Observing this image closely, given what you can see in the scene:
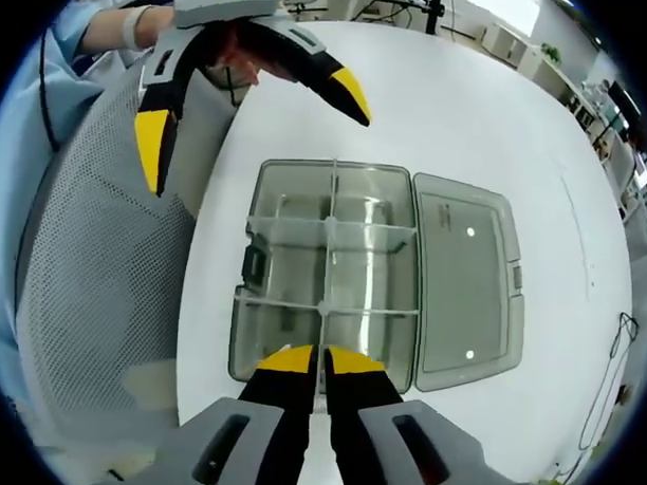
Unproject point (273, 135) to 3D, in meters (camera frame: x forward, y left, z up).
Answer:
(0.233, 0.057, 0.123)

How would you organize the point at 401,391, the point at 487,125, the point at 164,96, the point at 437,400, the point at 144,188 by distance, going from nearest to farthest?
the point at 164,96 → the point at 401,391 → the point at 437,400 → the point at 144,188 → the point at 487,125

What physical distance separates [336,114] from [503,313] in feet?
0.903

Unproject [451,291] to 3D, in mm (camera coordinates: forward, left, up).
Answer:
(145, -96, -36)

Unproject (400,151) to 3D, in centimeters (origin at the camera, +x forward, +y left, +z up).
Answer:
(21.9, -8.3, 9.9)

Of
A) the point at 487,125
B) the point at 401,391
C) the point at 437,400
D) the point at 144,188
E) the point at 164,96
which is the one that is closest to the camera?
the point at 164,96

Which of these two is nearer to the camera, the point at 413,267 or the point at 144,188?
the point at 413,267

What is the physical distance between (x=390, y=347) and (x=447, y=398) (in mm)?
84

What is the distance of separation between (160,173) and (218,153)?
0.592ft

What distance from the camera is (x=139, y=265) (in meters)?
0.176

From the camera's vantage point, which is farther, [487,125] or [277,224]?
[487,125]

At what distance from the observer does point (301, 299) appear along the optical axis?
6.80 inches

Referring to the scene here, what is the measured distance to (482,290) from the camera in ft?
0.477

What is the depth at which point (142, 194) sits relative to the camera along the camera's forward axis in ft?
0.577

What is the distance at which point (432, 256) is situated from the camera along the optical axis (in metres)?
0.152

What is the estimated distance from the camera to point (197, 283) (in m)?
0.180

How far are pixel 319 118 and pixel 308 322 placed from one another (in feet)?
0.732

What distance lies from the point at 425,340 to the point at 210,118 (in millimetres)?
325

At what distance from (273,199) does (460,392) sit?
248 mm

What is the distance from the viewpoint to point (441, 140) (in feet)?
0.741

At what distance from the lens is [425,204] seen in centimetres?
16.4

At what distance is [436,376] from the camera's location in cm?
12.0

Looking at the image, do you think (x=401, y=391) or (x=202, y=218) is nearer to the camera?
(x=401, y=391)
